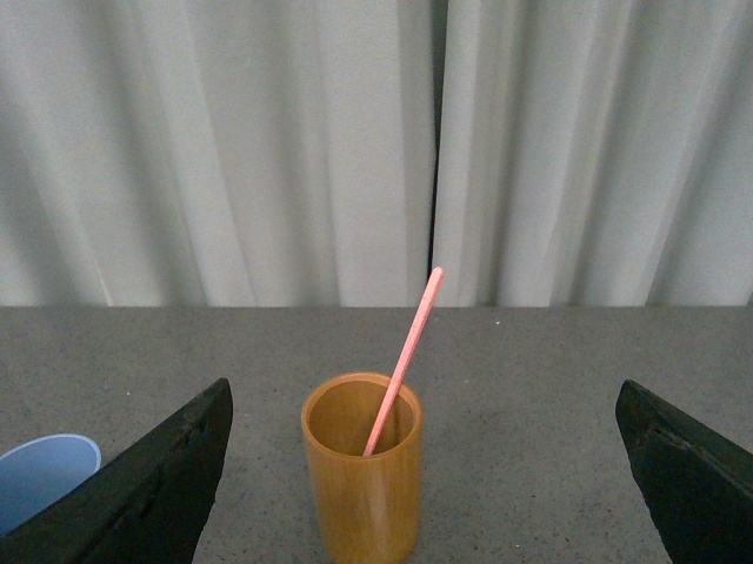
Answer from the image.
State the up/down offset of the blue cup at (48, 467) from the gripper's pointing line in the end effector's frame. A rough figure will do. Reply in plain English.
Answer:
I'd say 198 mm down.
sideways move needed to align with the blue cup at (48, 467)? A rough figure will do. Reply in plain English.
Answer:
Probably 235 mm to the left.
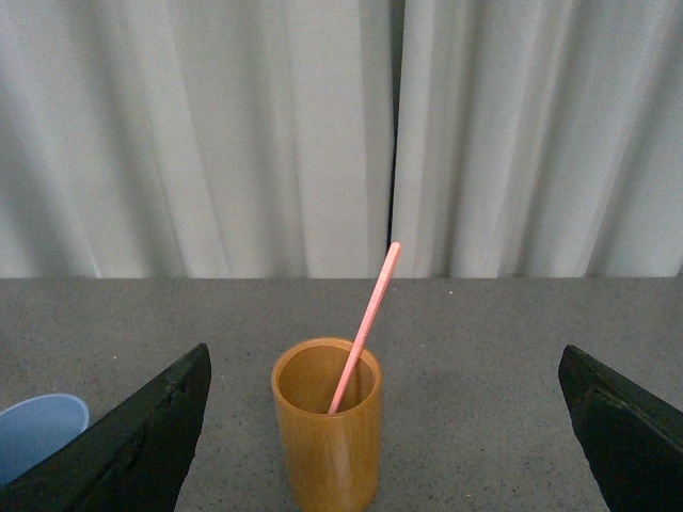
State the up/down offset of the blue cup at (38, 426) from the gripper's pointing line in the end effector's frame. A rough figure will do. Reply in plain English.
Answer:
I'd say 199 mm down.
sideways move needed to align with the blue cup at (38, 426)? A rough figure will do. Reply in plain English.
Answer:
Probably 239 mm to the left.
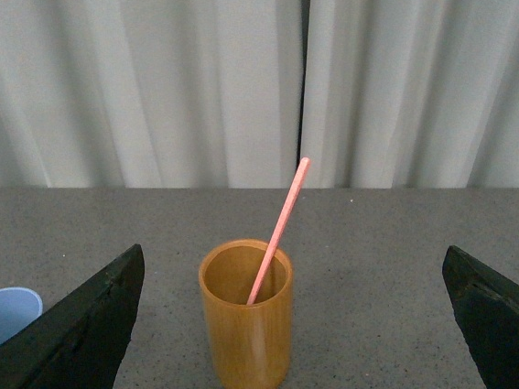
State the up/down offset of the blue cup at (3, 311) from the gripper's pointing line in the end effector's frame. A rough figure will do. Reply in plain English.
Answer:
I'd say 197 mm down.
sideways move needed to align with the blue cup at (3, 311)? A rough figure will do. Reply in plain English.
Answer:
Probably 234 mm to the left.
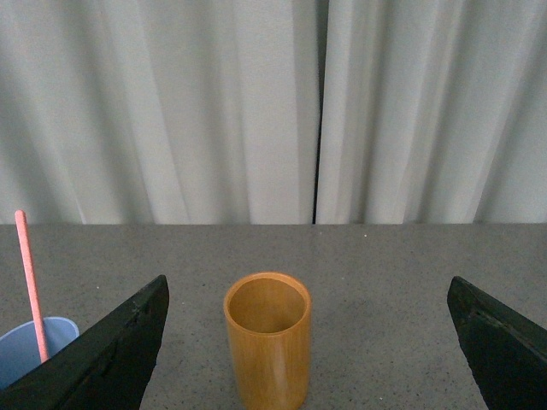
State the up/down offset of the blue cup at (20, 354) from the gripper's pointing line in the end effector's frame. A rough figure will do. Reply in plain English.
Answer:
I'd say 207 mm down.
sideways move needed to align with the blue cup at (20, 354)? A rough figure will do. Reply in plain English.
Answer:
Probably 246 mm to the left.
